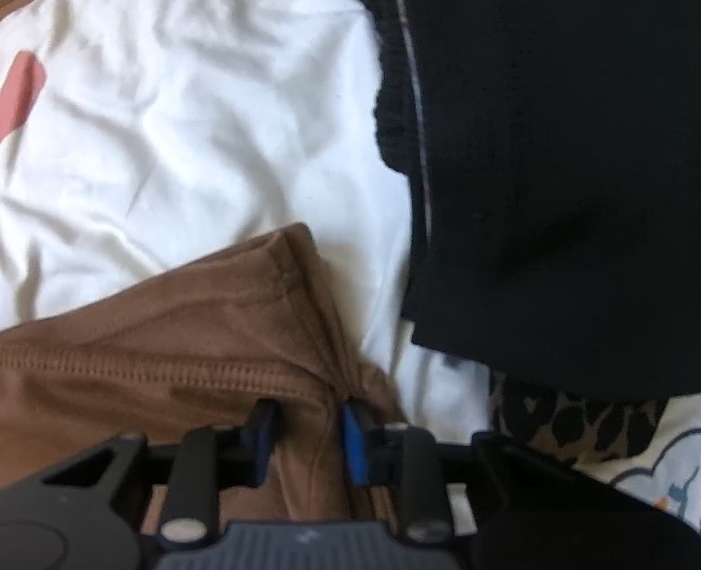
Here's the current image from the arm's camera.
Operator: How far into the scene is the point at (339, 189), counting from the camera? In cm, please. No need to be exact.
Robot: Around 16 cm
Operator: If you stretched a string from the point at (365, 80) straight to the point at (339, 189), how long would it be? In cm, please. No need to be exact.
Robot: Around 5 cm
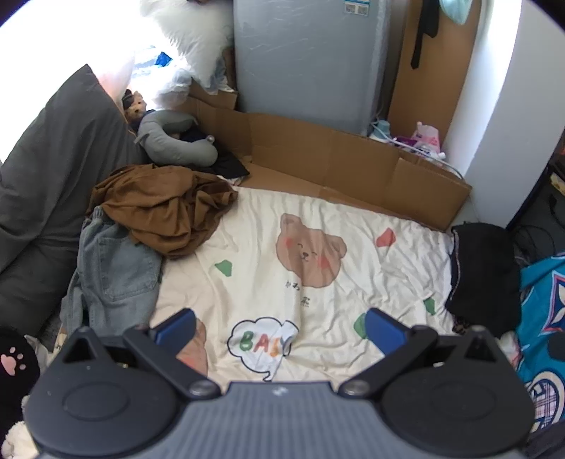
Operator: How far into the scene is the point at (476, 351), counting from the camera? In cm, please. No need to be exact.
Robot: Around 8 cm
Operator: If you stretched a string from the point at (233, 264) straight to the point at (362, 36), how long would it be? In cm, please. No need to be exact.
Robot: Around 72 cm
